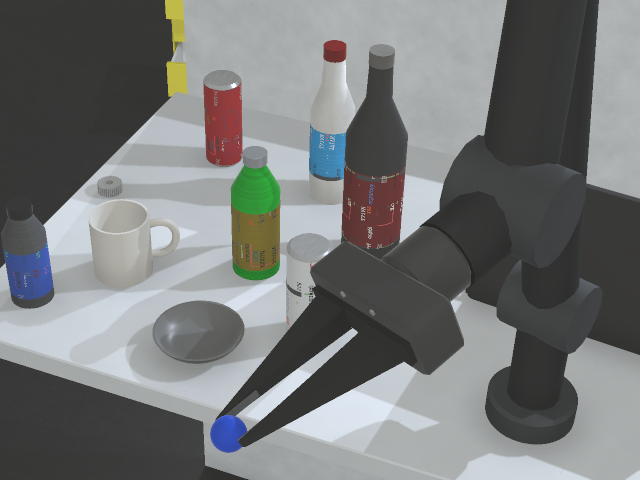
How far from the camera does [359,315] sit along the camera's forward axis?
847 millimetres

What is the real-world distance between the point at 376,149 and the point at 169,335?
1.088 ft

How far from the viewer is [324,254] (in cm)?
135.5

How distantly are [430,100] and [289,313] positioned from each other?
0.533 meters

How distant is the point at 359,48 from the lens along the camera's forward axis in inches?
70.86

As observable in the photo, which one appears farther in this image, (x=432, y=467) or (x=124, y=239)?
(x=124, y=239)

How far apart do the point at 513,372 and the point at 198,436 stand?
1385 millimetres

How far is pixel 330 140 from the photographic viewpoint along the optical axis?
5.250 ft

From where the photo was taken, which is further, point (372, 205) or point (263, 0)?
point (263, 0)

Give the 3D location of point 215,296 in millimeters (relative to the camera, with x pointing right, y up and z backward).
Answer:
(-131, -71, -1499)

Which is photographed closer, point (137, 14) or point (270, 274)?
point (270, 274)

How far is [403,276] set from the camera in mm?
839

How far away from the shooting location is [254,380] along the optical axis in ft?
2.748

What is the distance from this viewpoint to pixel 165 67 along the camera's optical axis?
3.862 meters

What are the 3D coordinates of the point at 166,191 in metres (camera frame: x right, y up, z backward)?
(-0.215, 0.068, -1.680)

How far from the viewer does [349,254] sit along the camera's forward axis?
878 millimetres

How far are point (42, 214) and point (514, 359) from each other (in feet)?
7.038
